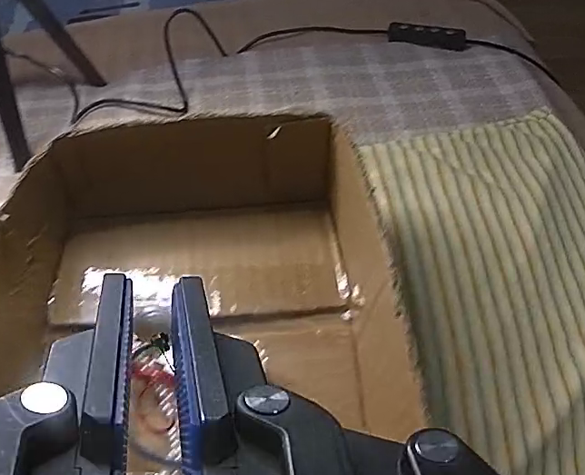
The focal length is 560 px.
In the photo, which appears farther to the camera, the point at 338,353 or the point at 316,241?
the point at 316,241

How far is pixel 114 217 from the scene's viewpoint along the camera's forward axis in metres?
0.324

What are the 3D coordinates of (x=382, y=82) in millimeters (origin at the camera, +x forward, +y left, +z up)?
(422, -74, 117)

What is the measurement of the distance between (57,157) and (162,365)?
0.426 ft

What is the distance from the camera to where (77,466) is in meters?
0.071

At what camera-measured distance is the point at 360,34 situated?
0.476 meters

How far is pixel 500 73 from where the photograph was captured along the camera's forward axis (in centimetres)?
42.2

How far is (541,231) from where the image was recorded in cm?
30.9

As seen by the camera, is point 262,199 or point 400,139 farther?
point 400,139

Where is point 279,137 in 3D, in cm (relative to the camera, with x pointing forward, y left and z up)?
(29.9, 0.7, 5.3)

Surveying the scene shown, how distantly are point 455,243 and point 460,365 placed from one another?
75 millimetres

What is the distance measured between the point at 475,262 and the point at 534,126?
0.429 feet

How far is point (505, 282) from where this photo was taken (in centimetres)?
29.0

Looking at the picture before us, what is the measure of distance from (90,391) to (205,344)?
26 mm

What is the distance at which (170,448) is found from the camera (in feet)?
0.766

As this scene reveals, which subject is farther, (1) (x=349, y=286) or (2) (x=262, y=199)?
(2) (x=262, y=199)

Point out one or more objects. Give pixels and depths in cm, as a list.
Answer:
- box [20,230]: 26.4 cm

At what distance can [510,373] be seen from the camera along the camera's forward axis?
0.257 m
